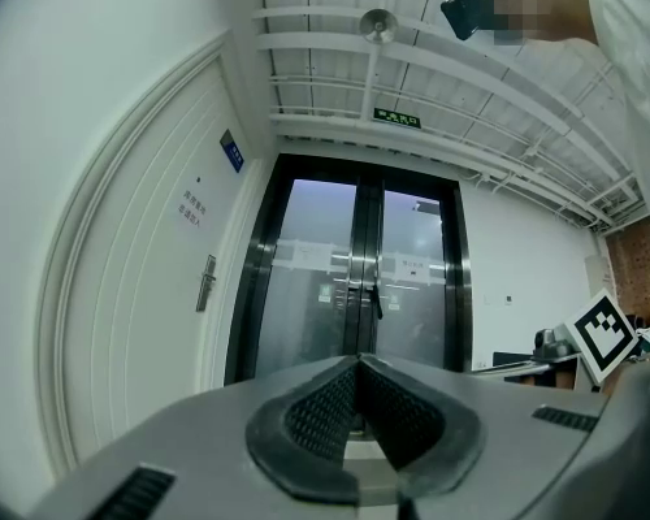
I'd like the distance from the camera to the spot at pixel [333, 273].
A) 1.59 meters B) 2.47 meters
A) 1.59 meters

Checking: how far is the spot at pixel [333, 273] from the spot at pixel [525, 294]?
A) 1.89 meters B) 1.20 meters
A) 1.89 meters

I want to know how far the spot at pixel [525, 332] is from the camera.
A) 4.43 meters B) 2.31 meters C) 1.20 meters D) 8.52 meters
C) 1.20 meters

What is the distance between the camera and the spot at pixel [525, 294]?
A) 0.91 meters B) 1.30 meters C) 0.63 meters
B) 1.30 meters

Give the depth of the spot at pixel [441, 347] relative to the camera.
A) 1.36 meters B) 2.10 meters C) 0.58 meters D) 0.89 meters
A) 1.36 meters

